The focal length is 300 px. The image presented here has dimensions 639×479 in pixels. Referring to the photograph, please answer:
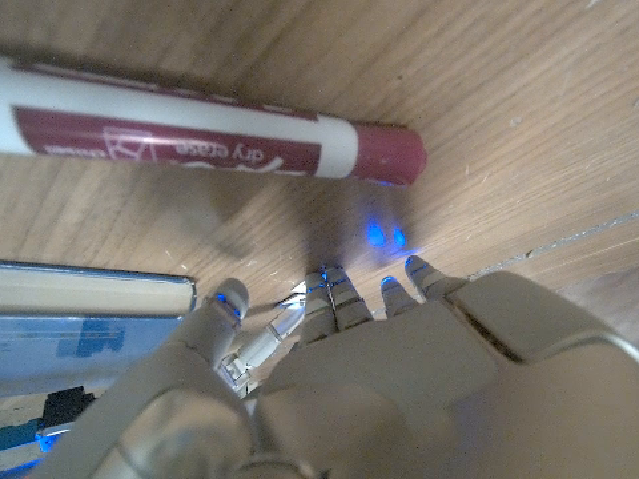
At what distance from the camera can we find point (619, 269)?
0.361 m

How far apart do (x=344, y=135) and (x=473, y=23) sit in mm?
37

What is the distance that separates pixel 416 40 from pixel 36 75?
7.1 centimetres

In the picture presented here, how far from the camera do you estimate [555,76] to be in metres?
0.080

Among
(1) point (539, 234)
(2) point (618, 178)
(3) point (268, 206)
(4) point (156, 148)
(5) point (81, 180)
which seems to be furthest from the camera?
(1) point (539, 234)

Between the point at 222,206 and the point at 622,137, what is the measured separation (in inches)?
6.31

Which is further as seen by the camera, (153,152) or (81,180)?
(81,180)

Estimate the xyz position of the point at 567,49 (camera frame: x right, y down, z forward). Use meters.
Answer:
(0.066, -0.047, 0.073)

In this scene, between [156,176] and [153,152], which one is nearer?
[153,152]

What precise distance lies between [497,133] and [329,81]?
0.209ft

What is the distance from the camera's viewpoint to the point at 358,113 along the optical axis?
0.082m

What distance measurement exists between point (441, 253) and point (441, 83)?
0.125 metres

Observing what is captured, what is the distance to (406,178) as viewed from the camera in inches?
3.51

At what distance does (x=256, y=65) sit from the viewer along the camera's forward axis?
67mm

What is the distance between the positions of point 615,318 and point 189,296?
0.536 meters

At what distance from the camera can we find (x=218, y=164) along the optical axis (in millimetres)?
69

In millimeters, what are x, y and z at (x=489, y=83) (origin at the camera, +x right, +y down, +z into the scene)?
(47, -40, 79)

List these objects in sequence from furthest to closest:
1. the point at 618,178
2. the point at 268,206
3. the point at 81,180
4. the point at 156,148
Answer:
the point at 618,178
the point at 268,206
the point at 81,180
the point at 156,148

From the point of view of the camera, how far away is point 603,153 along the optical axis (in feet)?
0.384

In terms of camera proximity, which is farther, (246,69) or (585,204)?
(585,204)

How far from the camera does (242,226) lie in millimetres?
121

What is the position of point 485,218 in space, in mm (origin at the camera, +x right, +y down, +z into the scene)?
(90, -10, 153)

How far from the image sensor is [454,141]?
0.097 metres
